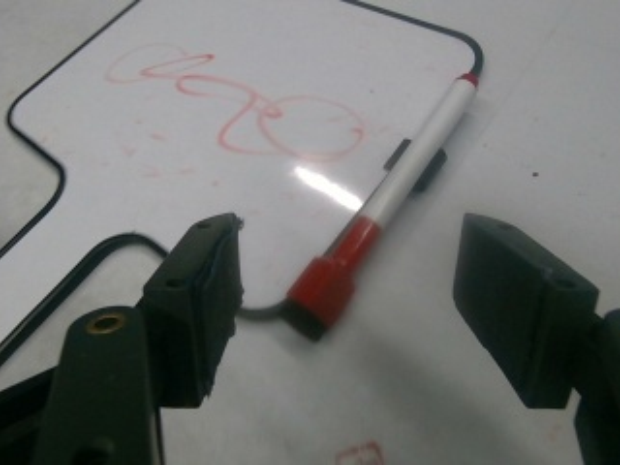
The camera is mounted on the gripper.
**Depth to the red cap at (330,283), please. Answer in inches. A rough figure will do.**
6 inches.

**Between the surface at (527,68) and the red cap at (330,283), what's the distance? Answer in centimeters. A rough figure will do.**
13 centimeters.

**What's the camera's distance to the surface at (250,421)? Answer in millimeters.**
134 millimeters.

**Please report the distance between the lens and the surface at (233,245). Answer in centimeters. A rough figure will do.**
10 centimeters.

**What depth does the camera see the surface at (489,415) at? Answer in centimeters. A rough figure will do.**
12 centimeters.

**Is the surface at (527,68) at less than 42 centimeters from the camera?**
Yes.

